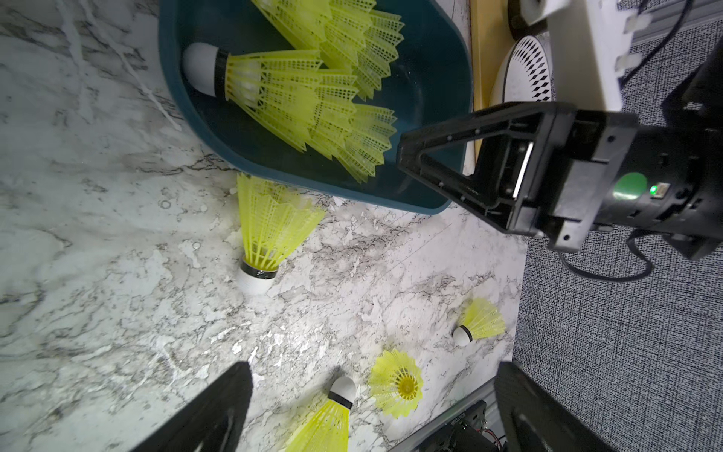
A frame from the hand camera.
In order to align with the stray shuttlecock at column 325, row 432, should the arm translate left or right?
left
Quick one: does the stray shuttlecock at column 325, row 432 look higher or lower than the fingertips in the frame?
lower
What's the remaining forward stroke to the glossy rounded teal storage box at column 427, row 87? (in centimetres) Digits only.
25.2
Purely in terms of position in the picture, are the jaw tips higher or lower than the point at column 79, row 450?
higher
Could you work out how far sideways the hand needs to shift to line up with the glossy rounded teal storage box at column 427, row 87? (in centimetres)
right: 6.6
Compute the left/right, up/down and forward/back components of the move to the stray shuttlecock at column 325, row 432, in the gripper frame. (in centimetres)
left: 3.9, down: 16.6, forward: 6.4
